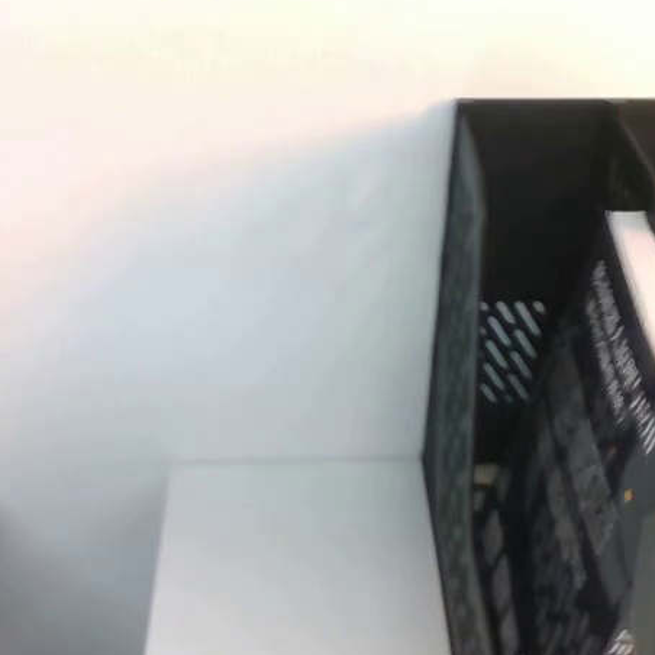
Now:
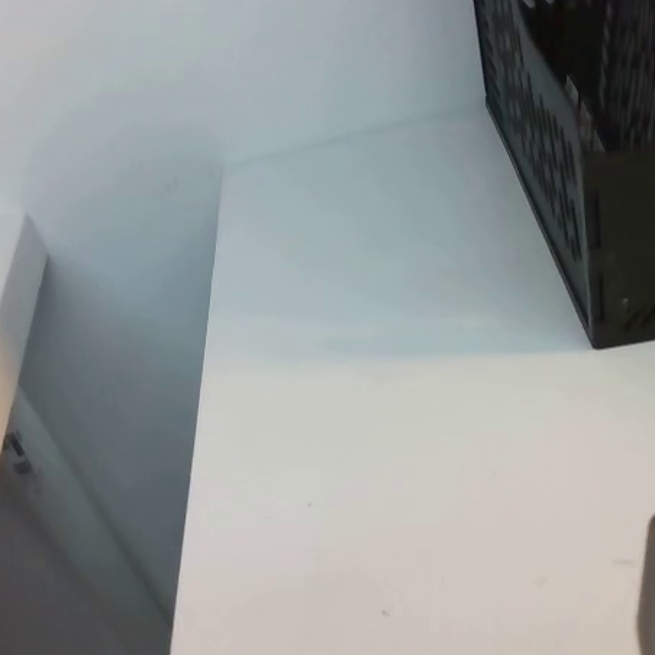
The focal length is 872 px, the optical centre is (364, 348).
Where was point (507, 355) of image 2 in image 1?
out of view
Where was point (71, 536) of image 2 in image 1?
out of view
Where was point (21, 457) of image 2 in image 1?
out of view
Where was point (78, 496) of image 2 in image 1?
out of view
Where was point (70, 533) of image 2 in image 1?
out of view
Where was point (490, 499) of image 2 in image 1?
out of view
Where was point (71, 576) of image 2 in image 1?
out of view
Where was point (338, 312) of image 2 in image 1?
out of view
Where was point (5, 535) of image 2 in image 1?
out of view
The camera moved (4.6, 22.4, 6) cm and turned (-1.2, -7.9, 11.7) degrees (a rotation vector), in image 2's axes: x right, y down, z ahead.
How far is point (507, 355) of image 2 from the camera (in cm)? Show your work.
In image 1: out of view, so can't triangulate
Depth by eye ≈ 36.7 cm
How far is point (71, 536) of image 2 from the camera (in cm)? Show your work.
In image 1: out of view, so can't triangulate
Depth by eye ≈ 69.5 cm
